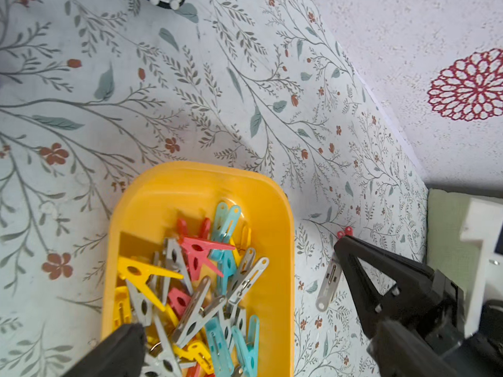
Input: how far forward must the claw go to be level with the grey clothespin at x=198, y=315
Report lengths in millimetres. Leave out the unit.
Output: 95
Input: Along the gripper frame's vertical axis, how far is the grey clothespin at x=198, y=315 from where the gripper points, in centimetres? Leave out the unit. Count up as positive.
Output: -10.7
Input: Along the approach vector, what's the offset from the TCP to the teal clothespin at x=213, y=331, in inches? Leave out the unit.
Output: 3.9
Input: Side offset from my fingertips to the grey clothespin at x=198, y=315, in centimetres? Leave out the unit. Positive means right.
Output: -6.0
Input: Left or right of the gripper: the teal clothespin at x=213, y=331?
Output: left
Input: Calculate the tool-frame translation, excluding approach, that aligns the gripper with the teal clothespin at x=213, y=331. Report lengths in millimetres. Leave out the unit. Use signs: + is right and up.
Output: -49, -132
